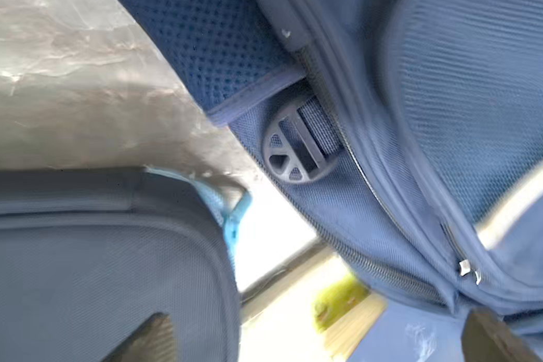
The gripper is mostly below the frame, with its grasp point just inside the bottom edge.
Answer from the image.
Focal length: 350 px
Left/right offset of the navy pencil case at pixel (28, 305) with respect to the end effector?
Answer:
Close to 10.0cm left.
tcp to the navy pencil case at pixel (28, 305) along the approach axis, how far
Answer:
2.0cm more.
